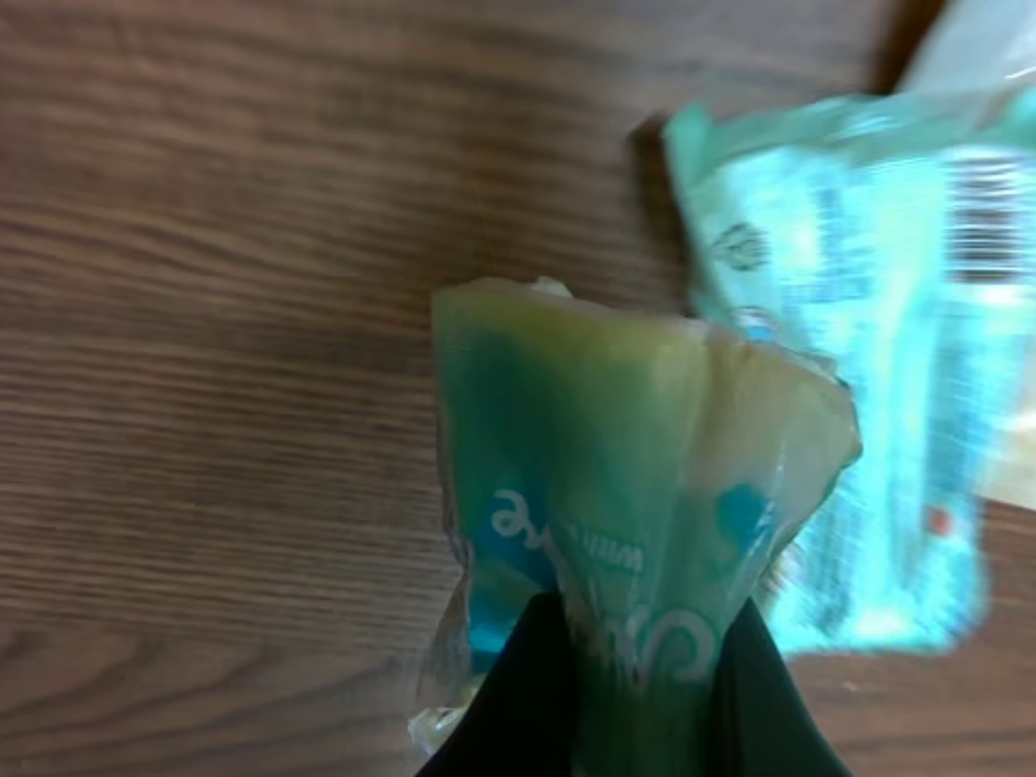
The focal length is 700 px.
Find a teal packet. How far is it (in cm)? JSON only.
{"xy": [875, 216], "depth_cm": 12.9}
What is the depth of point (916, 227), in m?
0.13
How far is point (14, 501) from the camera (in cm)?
17.2
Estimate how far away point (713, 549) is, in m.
0.07
